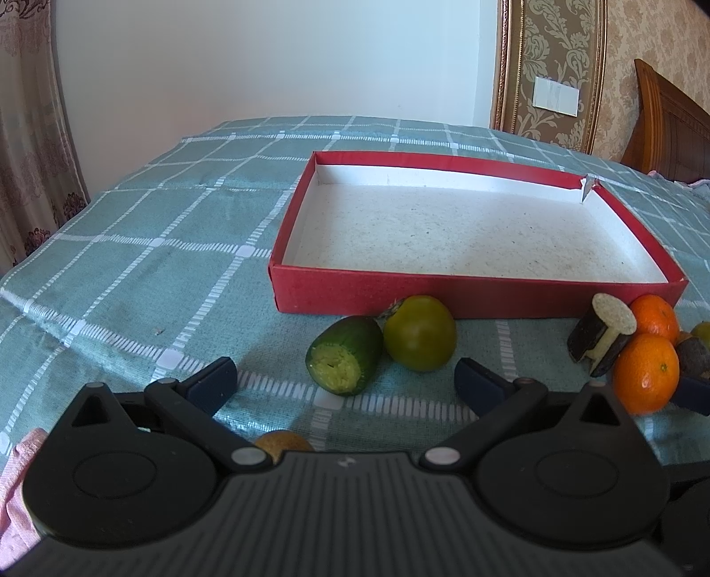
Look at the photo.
[request] Need to know the nearer one: the empty red box seen at (443, 292) or point (432, 152). Answer in a sentence.
[reply] It's the empty red box seen at (443, 292).
[request] Estimate how far from the lens point (76, 158) is. Tell me briefly.
[reply] Maybe 703 mm.
[request] Farther one, point (500, 339) or the green round fruit seen at (420, 333)? Answer in a sentence.
[reply] Point (500, 339) is further.
[request] What distance is point (593, 294) from the camera at? Tell me briefly.
[reply] Roughly 157 mm.
[request] Order point (392, 379) and point (594, 162) by distance to the camera: which is closest? Answer in a sentence.
[reply] That's point (392, 379).
[request] What depth does the camera see point (159, 345) at? Tell me briefly.
[reply] Looks like 165 mm.
